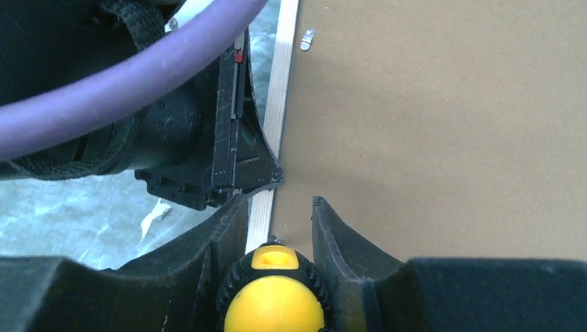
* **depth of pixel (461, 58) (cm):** 30
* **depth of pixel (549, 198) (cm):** 28
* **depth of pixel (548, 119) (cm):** 29
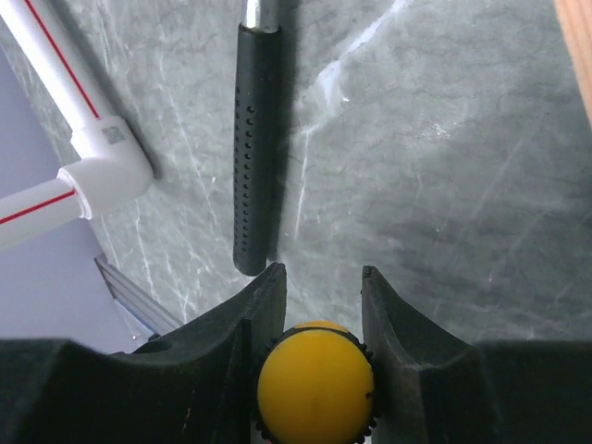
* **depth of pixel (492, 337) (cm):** 13
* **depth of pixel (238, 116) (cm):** 15
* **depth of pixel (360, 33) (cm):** 12
